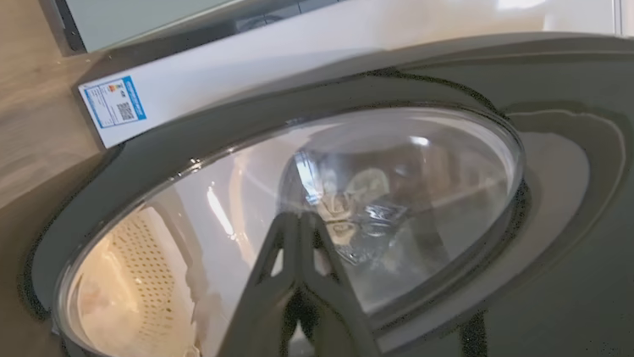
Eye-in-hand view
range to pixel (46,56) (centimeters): 61.6
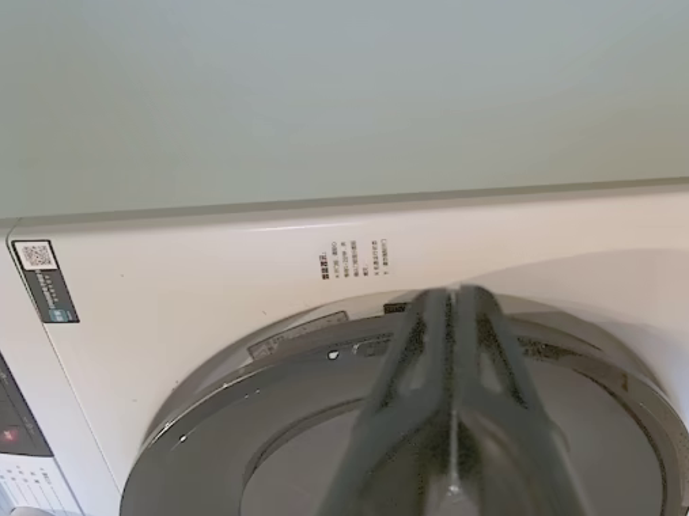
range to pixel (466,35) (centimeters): 34.9
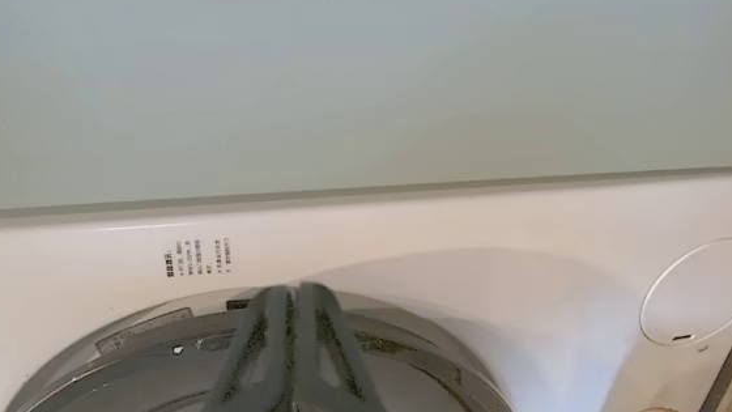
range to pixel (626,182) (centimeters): 46.7
